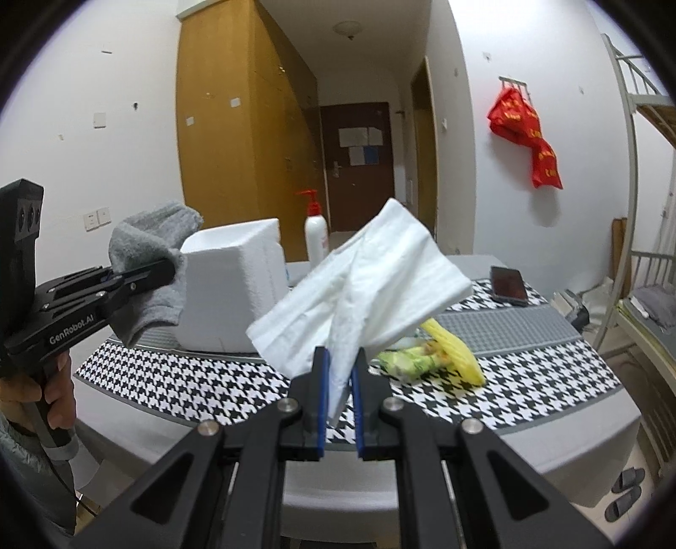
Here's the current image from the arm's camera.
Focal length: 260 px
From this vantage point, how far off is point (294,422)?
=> 2.9 in.
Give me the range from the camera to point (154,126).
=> 42.3 in.
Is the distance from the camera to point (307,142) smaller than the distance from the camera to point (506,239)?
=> No.
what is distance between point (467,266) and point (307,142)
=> 108.4 in.
